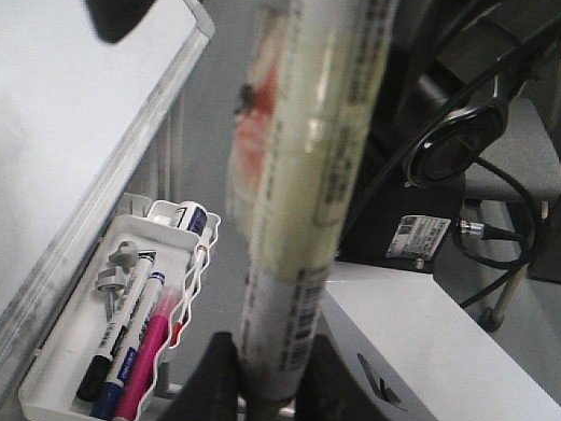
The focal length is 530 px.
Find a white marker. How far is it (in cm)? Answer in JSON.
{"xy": [304, 169], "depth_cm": 7.2}
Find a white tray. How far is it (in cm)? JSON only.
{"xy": [66, 382], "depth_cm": 40.1}
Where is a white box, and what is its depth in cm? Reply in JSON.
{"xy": [444, 382], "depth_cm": 42.9}
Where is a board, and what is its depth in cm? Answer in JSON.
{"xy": [22, 146], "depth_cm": 28.8}
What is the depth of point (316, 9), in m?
0.064
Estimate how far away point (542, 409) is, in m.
0.434
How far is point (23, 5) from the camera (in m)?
0.319
